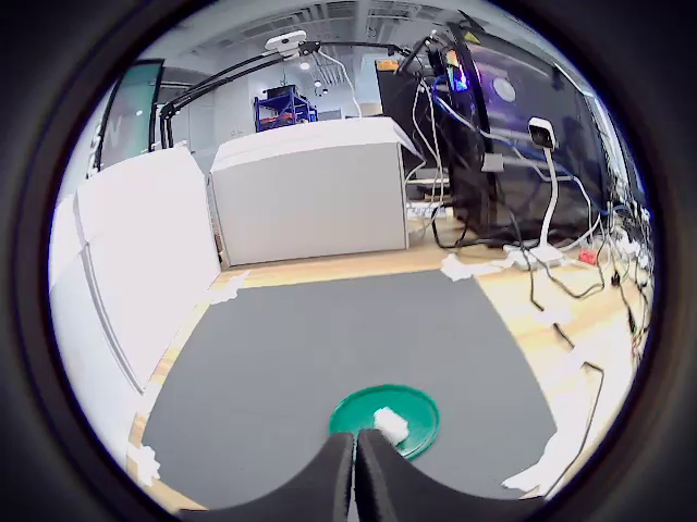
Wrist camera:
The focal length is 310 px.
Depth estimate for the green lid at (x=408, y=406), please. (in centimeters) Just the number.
22.0

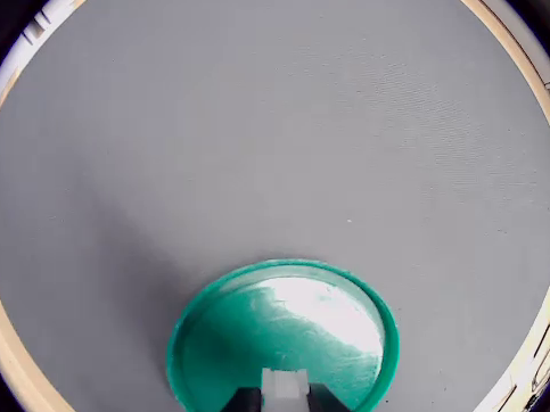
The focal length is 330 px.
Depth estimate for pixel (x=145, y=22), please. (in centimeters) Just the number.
10.9

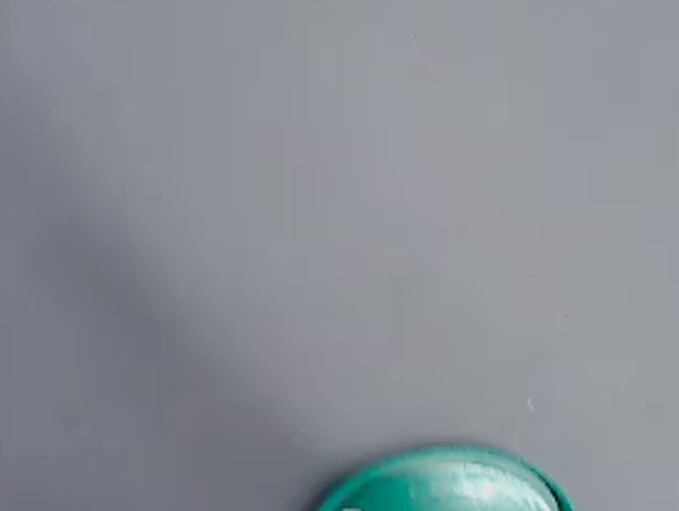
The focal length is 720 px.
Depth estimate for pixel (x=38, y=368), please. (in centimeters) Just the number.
19.8

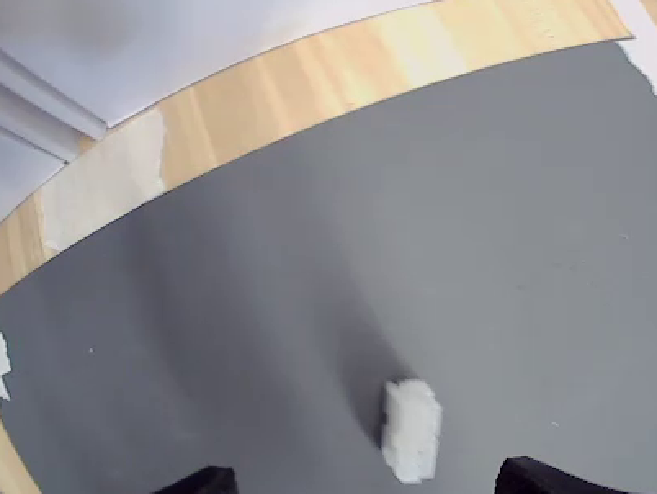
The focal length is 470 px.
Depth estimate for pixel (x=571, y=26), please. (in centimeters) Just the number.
14.4

